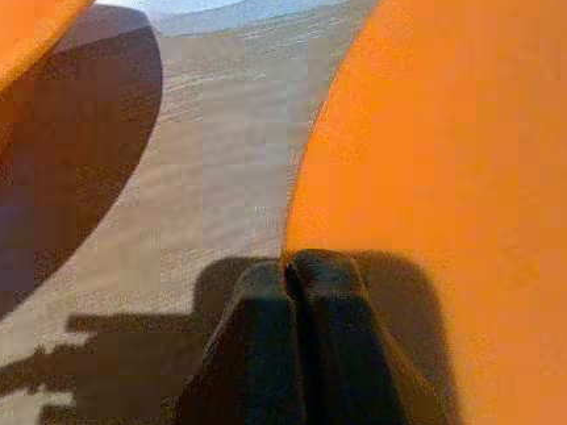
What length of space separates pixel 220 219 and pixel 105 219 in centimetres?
2.9

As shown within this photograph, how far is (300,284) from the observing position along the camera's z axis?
0.09 m

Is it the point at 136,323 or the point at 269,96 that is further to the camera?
the point at 269,96

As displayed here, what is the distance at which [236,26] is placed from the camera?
18.7cm

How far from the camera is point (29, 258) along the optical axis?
12.3 cm

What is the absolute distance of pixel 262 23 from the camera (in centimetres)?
18.6

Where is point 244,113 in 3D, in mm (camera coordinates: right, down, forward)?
(-11, -28, 152)

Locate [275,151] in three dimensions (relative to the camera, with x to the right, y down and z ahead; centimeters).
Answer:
(-0.2, -1.6, 13.9)

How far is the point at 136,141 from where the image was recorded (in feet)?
0.48

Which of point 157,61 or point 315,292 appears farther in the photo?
point 157,61

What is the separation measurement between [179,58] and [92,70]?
29 mm

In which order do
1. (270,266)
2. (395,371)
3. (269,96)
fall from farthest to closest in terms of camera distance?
(269,96), (270,266), (395,371)

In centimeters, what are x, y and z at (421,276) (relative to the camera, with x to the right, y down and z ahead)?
(2.8, 1.3, 11.1)

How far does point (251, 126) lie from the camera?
0.15 metres

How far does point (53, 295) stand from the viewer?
11.6 centimetres

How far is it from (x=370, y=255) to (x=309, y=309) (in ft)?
0.14

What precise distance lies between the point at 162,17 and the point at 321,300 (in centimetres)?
15.8

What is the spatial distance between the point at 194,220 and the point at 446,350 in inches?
2.48

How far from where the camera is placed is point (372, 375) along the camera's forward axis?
6.5cm

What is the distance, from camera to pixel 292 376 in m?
0.06

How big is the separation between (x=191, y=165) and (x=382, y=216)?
0.172 ft

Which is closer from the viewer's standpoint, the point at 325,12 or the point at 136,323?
the point at 136,323

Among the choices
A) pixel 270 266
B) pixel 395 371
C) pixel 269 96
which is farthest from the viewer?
pixel 269 96
